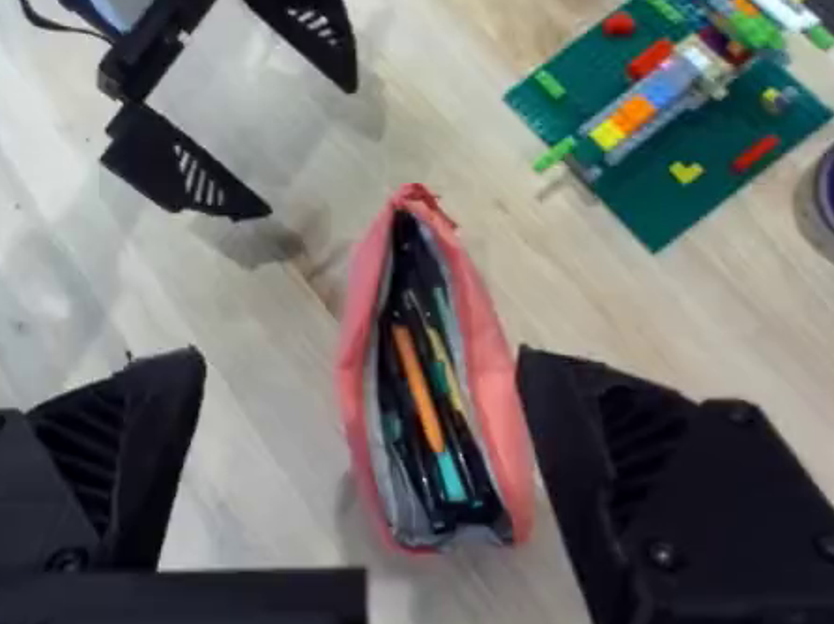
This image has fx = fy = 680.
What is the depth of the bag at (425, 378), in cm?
40.9
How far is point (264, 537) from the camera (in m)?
0.467
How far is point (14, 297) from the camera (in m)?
0.539
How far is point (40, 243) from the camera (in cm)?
54.6
